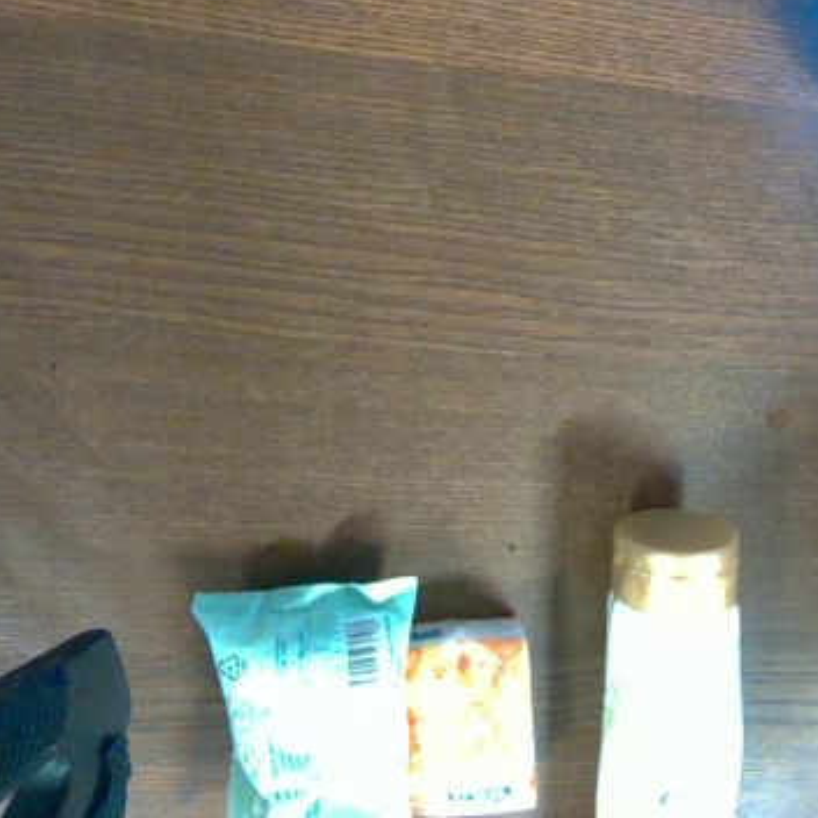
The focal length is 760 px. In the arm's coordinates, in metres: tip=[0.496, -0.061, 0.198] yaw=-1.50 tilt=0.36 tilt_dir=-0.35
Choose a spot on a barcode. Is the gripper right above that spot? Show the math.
Barcode: at (359, 628)
Where the gripper would land: (424, 417)
Gap right in the picture ≈ -0.025 m
Gap up in the picture ≈ -0.073 m
Picture right, in the arm's axes = (cos(yaw), sin(yaw)) = (cos(-1.50), sin(-1.50)) = (0.071, -0.997)
Picture up, in the arm's axes = (-sin(yaw), cos(yaw)) = (0.997, 0.071)
Move = gap right × picture right + gap up × picture up = -0.025 × (0.071, -0.997) + (-0.073) × (0.997, 0.071) = (-0.075, 0.020) m
New position = tip + move = (0.496, -0.061) + (-0.075, 0.020) = (0.421, -0.041) m
Length of the move = √((-0.075)² + 0.020²) = 0.078 m
Lined up (within 0.02 m)? 0.078 ≥ 0.02, so no
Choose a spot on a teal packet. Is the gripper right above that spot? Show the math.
Teal packet: at (307, 642)
Where the gripper would land: (424, 417)
Gap right in the picture ≈ -0.043 m
Gap up in the picture ≈ -0.076 m
Picture right, in the arm's axes = (cos(yaw), sin(yaw)) = (cos(-1.50), sin(-1.50)) = (0.071, -0.997)
Picture up, in the arm's axes = (-sin(yaw), cos(yaw)) = (0.997, 0.071)
Move = gap right × picture right + gap up × picture up = -0.043 × (0.071, -0.997) + (-0.076) × (0.997, 0.071) = (-0.079, 0.037) m
New position = tip + move = (0.496, -0.061) + (-0.079, 0.037) = (0.417, -0.024) m
Length of the move = √((-0.079)² + 0.037²) = 0.087 m
Lined up (within 0.02 m)? 0.087 ≥ 0.02, so no
